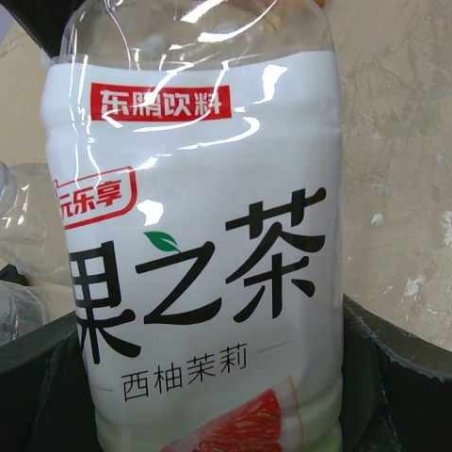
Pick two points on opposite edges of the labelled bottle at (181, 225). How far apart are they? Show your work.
Real size: about 5.8 cm
Edge pixels: (64, 225), (338, 225)
Size in the image = 338 - 64 = 274 px
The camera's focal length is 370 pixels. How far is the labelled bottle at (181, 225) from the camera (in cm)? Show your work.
Depth = focal length * real size / size in the image = 370 * 5.8 / 274 = 7.8 cm
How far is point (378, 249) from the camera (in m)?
0.29
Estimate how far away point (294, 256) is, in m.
0.08
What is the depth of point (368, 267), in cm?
28.6
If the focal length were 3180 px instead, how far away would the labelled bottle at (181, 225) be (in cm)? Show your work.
Depth = focal length * real size / size in the image = 3180 * 5.8 / 274 = 67.3 cm
